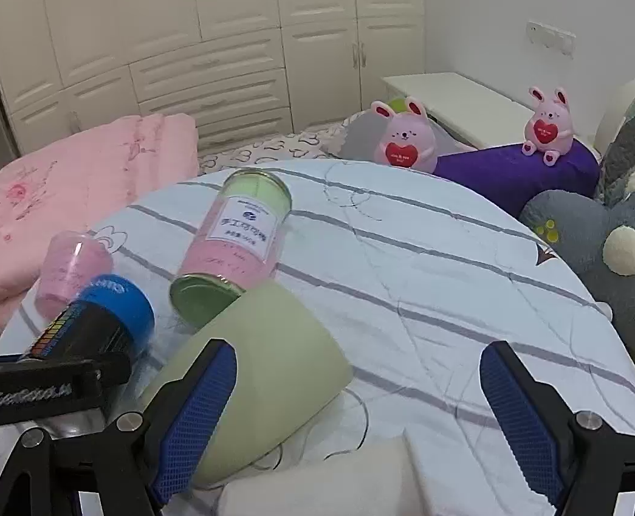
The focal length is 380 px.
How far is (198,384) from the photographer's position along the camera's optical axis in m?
0.093

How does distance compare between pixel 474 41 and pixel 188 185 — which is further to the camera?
pixel 474 41

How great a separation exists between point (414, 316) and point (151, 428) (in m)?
0.208

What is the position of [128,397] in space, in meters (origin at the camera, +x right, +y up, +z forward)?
(-0.134, -0.097, 0.227)

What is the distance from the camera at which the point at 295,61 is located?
1709 mm

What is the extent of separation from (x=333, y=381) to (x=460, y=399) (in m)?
0.081

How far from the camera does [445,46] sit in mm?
1574

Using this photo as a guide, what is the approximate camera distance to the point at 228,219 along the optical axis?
0.861 ft

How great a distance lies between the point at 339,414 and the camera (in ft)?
0.678

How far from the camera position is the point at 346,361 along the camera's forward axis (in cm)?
18.4

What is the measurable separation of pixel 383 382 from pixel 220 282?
11.6 cm

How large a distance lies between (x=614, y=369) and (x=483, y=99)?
134.1 centimetres

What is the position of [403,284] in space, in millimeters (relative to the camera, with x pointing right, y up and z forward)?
(65, -20, 278)

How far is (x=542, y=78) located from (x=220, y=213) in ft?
4.254

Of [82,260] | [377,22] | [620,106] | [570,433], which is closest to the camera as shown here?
[570,433]

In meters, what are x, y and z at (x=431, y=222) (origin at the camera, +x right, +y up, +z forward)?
(0.103, 0.032, 0.329)

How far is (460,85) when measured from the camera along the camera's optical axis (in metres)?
1.410

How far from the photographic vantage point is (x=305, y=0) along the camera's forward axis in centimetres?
151.7

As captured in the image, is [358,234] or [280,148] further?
[280,148]

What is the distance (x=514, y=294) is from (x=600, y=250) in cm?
47.7

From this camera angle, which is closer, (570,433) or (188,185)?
(570,433)

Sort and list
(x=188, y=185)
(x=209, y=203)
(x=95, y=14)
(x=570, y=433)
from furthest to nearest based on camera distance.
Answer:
(x=95, y=14), (x=188, y=185), (x=209, y=203), (x=570, y=433)

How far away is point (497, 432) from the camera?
180 millimetres
